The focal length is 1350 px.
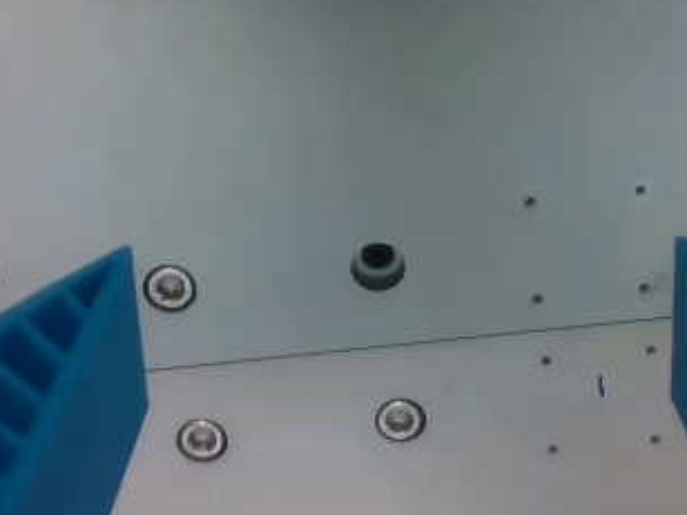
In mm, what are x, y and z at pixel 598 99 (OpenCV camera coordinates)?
(82, -51, 429)

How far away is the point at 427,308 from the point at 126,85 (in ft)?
0.413

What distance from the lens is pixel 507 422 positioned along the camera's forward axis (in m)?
0.484

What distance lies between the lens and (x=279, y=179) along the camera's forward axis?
44.3cm

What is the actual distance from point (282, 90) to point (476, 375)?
125 millimetres

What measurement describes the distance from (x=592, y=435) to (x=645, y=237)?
80 millimetres

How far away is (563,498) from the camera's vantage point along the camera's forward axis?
498mm

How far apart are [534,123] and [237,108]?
9.5 cm

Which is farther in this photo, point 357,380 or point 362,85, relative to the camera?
point 357,380

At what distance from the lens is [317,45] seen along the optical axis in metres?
0.422

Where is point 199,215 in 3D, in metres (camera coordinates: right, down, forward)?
(-0.048, -0.014, 0.449)

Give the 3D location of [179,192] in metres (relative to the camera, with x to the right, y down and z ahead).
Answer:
(-0.054, -0.021, 0.445)

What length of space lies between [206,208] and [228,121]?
32 millimetres

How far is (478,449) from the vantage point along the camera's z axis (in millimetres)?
489

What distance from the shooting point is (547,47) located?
1.382ft

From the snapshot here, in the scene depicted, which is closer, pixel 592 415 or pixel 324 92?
pixel 324 92

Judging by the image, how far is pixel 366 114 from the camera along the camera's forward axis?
0.432 m

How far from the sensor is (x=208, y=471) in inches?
19.46

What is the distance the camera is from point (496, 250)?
0.453m
